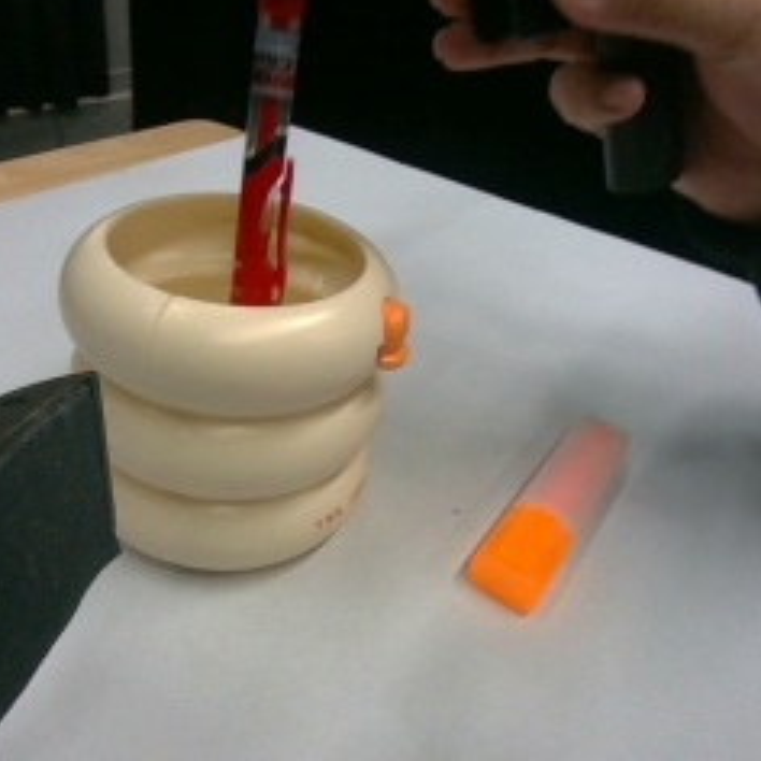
The red pen at (266, 188) has a depth from the camera of 0.20 m.
The highlighter at (556, 511) appears at a camera distance of 0.26 m.
The highlighter at (556, 511) is roughly 0.03 m across.
The camera sees the cream holder at (243, 395) at a depth of 0.19 m.
The vector from the cream holder at (243, 395) to the highlighter at (556, 511) has a length of 0.14 m.
